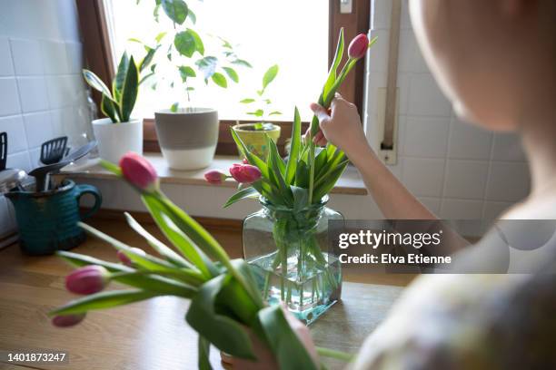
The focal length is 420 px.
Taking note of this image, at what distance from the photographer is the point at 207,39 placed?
1123mm

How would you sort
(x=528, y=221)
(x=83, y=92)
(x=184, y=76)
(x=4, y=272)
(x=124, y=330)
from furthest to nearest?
(x=83, y=92) > (x=184, y=76) > (x=4, y=272) > (x=124, y=330) > (x=528, y=221)

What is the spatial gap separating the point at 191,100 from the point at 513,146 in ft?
3.42

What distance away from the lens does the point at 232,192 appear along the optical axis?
1.08 metres

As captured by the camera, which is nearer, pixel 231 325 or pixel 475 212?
pixel 231 325

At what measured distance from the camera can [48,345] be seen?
63cm

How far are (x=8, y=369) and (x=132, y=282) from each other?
1.44 ft

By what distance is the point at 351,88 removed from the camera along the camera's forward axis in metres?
1.05

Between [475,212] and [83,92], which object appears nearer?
[475,212]

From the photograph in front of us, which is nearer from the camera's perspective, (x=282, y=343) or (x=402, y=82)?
(x=282, y=343)

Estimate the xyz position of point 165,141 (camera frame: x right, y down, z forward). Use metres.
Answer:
(-0.28, -0.11, 1.04)

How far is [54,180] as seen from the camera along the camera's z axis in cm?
96

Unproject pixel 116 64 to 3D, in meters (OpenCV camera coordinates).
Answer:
(-0.47, -0.35, 1.24)

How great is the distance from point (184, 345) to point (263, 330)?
0.36 m

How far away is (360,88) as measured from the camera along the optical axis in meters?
1.06

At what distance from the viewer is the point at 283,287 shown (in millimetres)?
534

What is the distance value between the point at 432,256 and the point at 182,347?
0.43m

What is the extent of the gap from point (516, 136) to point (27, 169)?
1127mm

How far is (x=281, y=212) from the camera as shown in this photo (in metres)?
0.50

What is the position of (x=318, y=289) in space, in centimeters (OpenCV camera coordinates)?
(5, 14, 56)

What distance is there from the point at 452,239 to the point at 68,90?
1.07 metres

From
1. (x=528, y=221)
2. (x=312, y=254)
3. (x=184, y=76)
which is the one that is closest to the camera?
(x=528, y=221)

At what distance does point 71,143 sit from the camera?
1203mm
